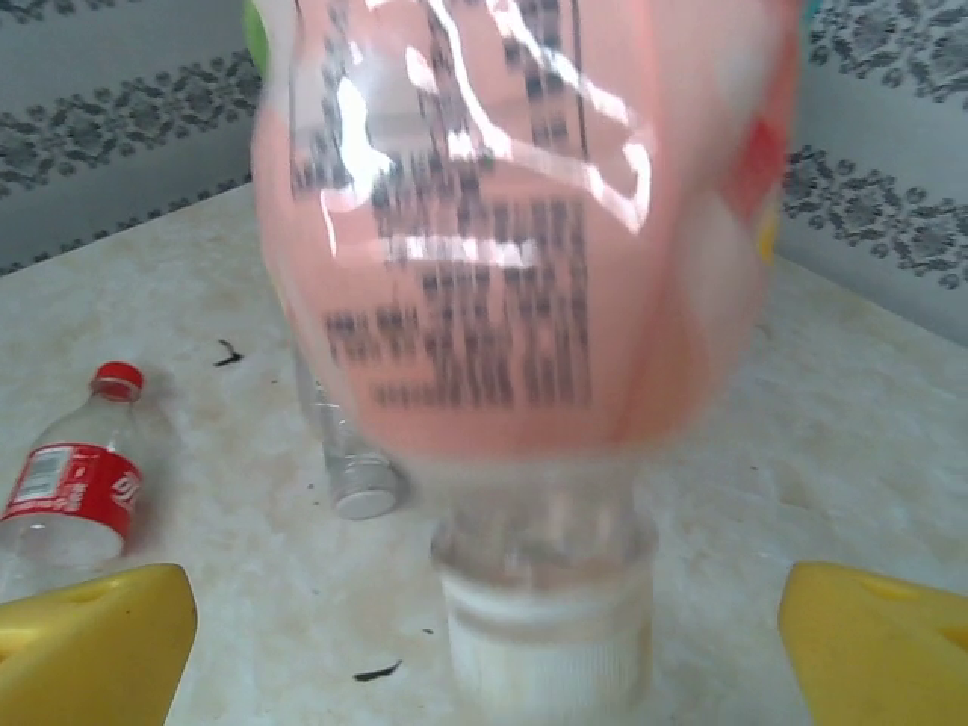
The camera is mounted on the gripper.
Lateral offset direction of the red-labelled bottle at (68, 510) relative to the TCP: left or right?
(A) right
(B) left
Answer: (B)
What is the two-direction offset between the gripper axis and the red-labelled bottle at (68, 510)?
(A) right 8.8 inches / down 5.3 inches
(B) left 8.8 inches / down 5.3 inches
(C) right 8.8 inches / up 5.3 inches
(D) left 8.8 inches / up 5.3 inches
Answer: (B)
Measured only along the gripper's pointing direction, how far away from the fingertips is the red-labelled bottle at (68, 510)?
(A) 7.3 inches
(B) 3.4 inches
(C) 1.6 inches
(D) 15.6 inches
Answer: (A)
